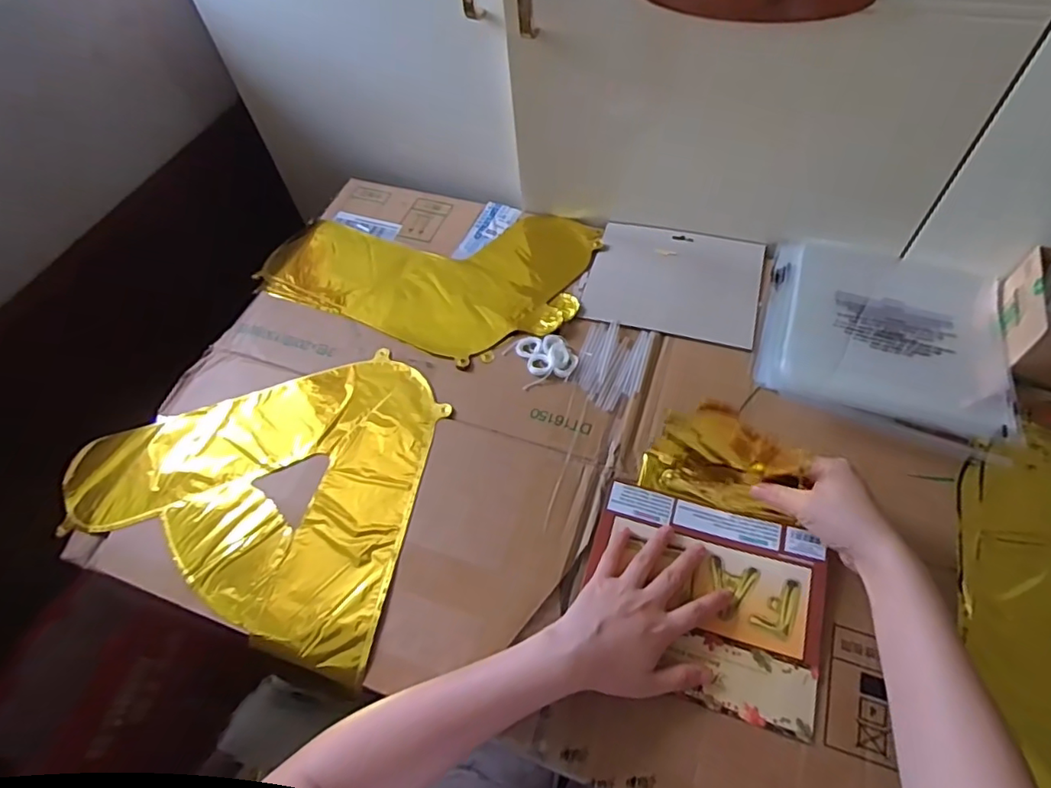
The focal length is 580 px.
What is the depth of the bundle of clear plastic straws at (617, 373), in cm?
62.5
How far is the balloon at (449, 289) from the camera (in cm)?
73.4
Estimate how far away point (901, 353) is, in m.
0.601
